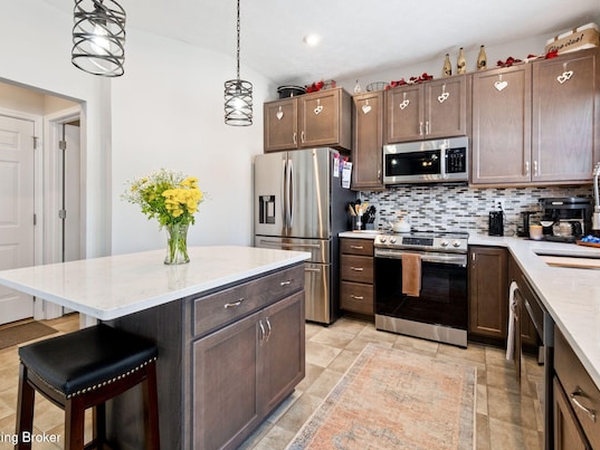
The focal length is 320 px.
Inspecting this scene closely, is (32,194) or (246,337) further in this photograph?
(32,194)

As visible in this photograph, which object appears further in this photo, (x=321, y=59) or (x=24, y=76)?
(x=321, y=59)

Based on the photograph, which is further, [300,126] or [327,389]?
[300,126]

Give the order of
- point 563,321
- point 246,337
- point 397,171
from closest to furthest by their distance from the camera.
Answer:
point 563,321 → point 246,337 → point 397,171

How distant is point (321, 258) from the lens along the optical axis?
3.24 metres

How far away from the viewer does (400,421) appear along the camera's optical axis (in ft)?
5.98

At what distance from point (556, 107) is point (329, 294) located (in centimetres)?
255

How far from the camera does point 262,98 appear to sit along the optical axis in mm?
3870

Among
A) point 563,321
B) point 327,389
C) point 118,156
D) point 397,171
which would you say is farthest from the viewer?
point 397,171

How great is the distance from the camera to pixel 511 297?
7.02 feet

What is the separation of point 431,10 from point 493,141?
1.24 metres

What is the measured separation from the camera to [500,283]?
2.67 metres

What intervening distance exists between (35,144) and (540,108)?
493 cm

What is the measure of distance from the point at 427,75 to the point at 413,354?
265 cm

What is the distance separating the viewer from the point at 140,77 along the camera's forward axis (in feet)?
8.73

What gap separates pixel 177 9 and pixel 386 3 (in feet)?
5.38

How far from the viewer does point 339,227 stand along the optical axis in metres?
3.38

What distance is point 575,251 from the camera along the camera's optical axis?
216 centimetres

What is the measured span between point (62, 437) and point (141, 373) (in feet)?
3.21

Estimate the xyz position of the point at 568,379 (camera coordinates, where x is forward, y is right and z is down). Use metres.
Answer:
(0.91, 0.75, 0.43)

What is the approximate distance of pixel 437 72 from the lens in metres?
3.43

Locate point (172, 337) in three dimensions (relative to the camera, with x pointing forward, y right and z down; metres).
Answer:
(1.26, -0.51, 0.45)

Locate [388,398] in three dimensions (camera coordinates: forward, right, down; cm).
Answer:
(204, 56, 109)
